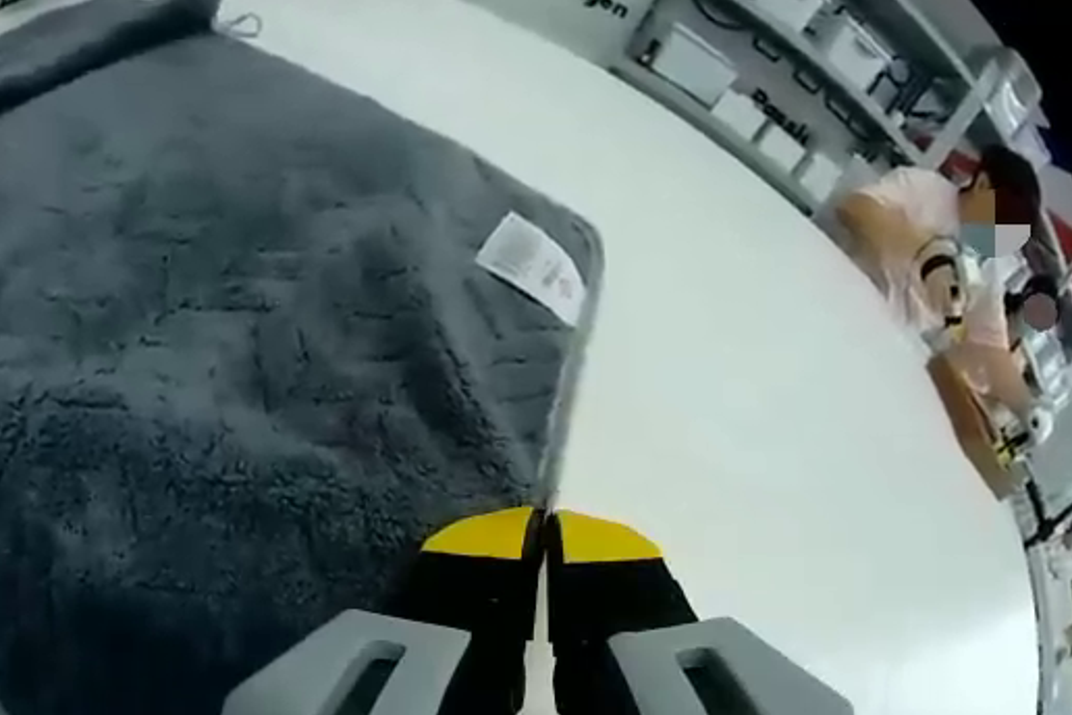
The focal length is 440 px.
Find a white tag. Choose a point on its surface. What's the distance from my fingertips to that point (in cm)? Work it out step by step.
Where the fingertips would meet: at (565, 489), depth ≈ 12.8 cm
White tag: at (520, 254), depth ≈ 19.4 cm
Forward = object depth − fingertip depth = 19.4 − 12.8 = 6.6 cm
Right of the fingertips ≈ -1.5 cm
Down from the fingertips ≈ -8.0 cm
Straight-line distance = √(forward² + right² + down²) = √(6.6² + (-1.5)² + (-8.0)²) = 10.5 cm
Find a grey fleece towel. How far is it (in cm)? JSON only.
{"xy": [198, 358], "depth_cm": 10.0}
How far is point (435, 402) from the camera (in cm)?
12.9
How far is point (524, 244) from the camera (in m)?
0.200
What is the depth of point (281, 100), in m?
0.191
